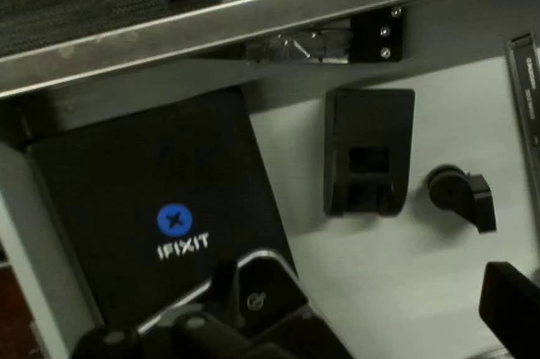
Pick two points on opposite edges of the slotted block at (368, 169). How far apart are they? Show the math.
Physical span ≈ 7.7 cm
Edge pixels: (367, 214), (370, 89)
Apparent span = sqrt((370 - 367)^2 + (214 - 89)^2) = 125 px
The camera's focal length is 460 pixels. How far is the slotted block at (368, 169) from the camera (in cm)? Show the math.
Distance = focal length * physical span / apparent span = 460 * 7.7 / 125 = 28.3 cm
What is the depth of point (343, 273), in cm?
33.3
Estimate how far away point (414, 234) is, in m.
0.324
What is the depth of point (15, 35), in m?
1.056
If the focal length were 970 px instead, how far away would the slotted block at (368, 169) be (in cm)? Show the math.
Distance = focal length * physical span / apparent span = 970 * 7.7 / 125 = 59.8 cm
